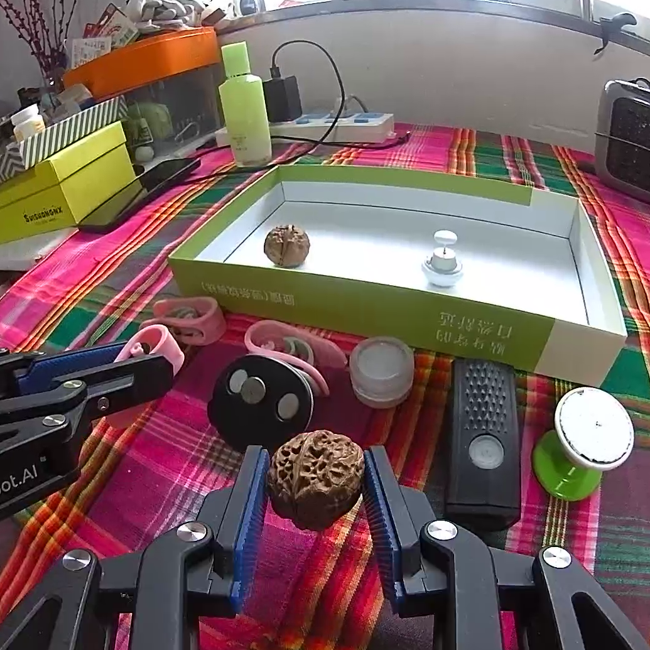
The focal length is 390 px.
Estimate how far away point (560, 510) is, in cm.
11.8
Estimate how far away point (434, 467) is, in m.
0.141
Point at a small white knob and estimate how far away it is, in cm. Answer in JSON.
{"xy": [443, 264], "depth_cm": 19.9}
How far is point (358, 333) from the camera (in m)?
0.191
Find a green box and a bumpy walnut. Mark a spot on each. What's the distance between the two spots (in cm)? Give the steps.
Green box: pixel (377, 311), depth ~ 17.5 cm
Bumpy walnut: pixel (316, 488), depth ~ 9.9 cm
Difference in the image plane ~ 6.4 cm
Depth difference = 17.5 - 9.9 = 7.6 cm
Total distance = sqrt(difference in the image plane**2 + depth difference**2) = sqrt(6.4**2 + 7.6**2) = 9.9 cm
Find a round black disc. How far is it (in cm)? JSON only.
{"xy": [262, 403], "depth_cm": 15.3}
